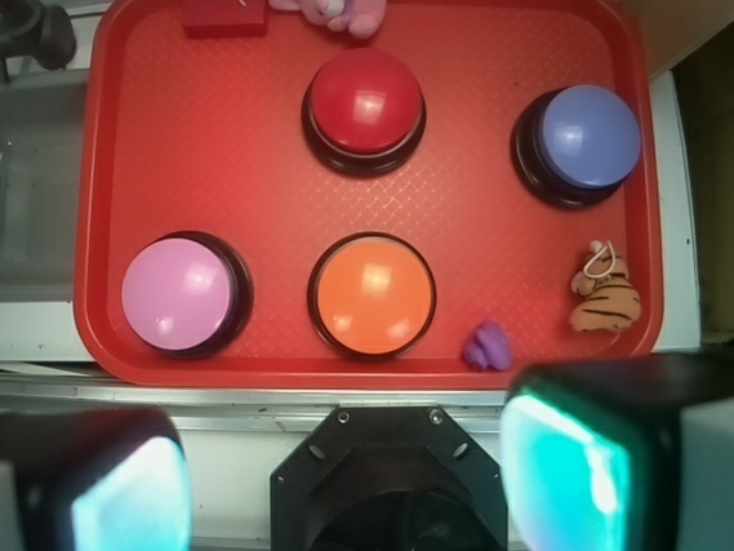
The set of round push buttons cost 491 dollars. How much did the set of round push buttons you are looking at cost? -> The set of round push buttons cost 491 dollars.
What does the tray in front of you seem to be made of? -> The tray seems to be made of plastic.
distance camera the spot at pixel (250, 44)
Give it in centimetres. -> 30.8
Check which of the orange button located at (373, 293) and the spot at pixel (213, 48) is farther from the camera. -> spot at pixel (213, 48)
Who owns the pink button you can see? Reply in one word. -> Unknown
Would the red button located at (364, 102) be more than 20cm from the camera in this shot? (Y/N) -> Y
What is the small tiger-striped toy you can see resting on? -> The tiger-striped toy is resting on the red tray.
